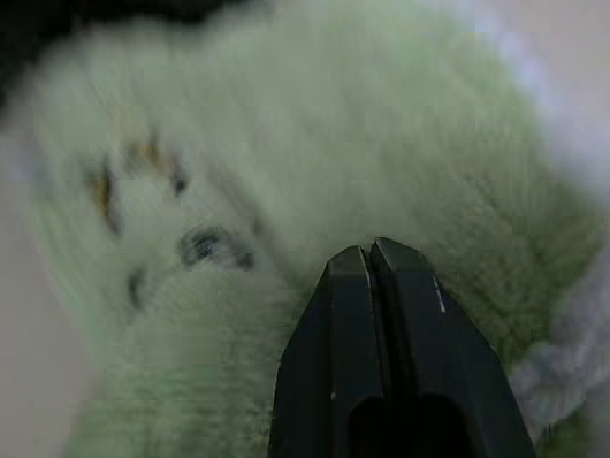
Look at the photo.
### In this picture, how far from the camera is point (551, 313)?
7.4 cm

### what depth is point (343, 231) at
9.7 cm

### Report the point-to-point distance between point (432, 62) and point (551, 313).
6.7 cm

### Find the distance between point (502, 239) and the camera.
8.7 cm

### Point (420, 149) is how far from the camera?
10.2 cm

### Measure the straight-line distance from point (420, 149) to point (131, 184).
6.6 cm

### camera to point (261, 228) distance pls
9.8 cm

